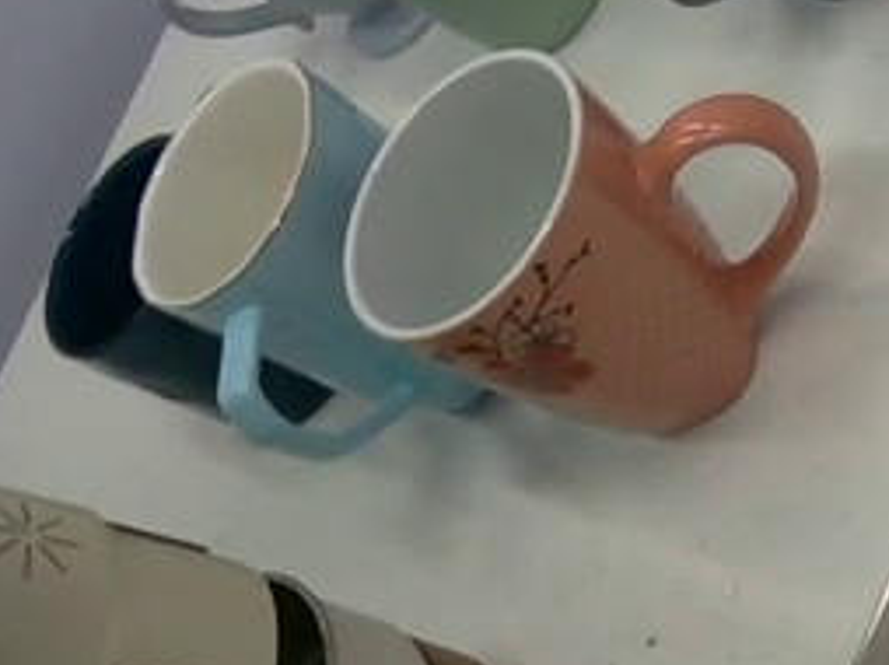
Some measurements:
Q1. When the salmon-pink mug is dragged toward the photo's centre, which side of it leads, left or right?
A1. left

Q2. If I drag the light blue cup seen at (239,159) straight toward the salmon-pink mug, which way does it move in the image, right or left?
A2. right

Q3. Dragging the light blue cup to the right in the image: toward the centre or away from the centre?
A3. toward the centre

